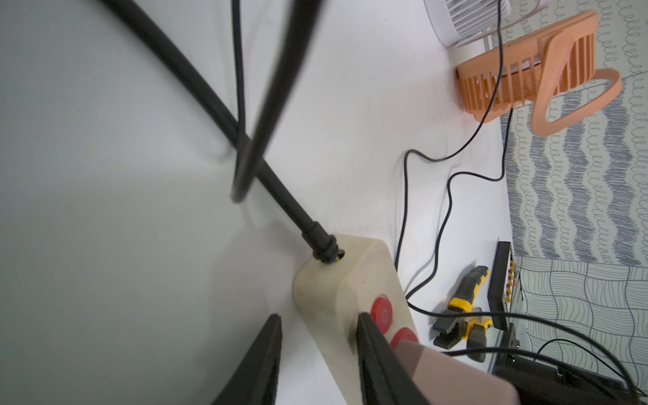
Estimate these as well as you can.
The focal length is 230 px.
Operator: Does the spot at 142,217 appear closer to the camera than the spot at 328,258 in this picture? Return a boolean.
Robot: true
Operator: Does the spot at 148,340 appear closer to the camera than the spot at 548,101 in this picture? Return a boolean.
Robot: true
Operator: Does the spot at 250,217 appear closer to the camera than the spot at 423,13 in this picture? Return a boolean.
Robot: true
